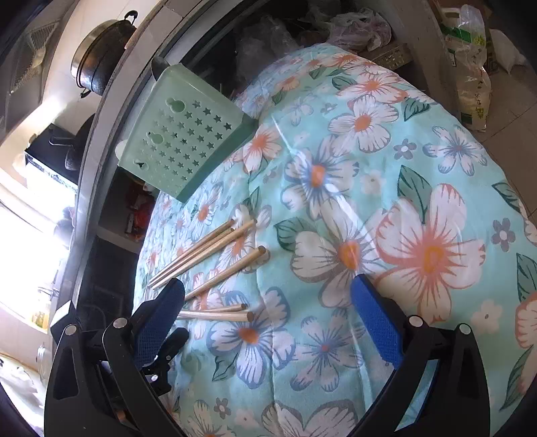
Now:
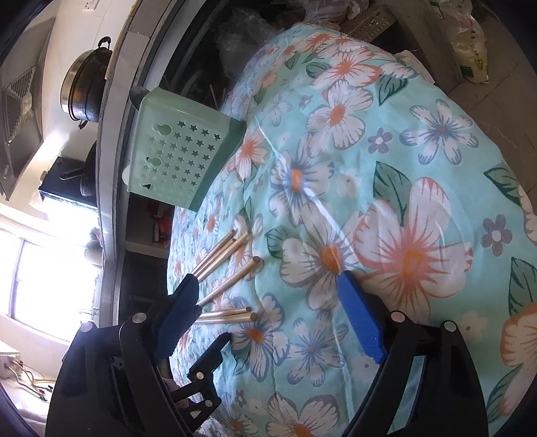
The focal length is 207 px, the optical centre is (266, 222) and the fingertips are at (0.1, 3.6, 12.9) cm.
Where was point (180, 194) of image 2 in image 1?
[172, 180]
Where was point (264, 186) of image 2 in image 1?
[277, 178]
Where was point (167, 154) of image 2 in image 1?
[171, 133]
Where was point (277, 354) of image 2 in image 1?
[277, 356]
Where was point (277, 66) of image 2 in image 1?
[300, 74]
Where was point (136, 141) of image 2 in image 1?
[142, 112]
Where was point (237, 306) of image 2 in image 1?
[228, 303]
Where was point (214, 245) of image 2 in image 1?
[204, 235]
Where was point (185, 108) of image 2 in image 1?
[204, 90]
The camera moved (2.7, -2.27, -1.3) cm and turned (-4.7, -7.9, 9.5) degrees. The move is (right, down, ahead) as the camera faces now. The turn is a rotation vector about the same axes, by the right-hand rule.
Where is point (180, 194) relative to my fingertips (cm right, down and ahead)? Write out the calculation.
Match in image 1: (172, 180)
Lens distortion: too large to triangulate
Depth by eye ≈ 32.6 cm
Right of the camera ≈ -14.5 cm
Down from the camera ≈ -4.7 cm
Offset = (right, down, depth) - fingertips = (-14.5, -4.7, 32.6) - (0.1, 3.6, 12.9) = (-14.6, -8.3, 19.7) cm
Between the fingers? no
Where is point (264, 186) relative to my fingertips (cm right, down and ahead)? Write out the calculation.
Match in image 1: (277, 178)
Lens distortion: small
Corrected for the turn = (277, 178) rotated by (4.7, 7.9, -9.5) degrees = (297, 155)
Parallax in x = 297 - 264 = 33 px
Pixels from centre = 297 - 266 = 31 px
Depth = (focal length × move right - pixels from centre × move ahead) / parallax = (207 × 2.7 - 31 × (-1.3)) / 33 = (558.9 - (-40.3)) / 33 = 599.2 / 33 = 18.2 cm
Right of the camera = (x - centre x) × depth / focal length = (264 - 266) × 18.2 / 207 = -0.2 cm
Down from the camera = (y - centre y) × depth / focal length = (186 - 222) × 18.2 / 207 = -3.2 cm
Offset = (right, down, depth) - fingertips = (-0.2, -3.2, 18.2) - (0.1, 3.6, 12.9) = (-0.3, -6.8, 5.3) cm
Between the fingers? no
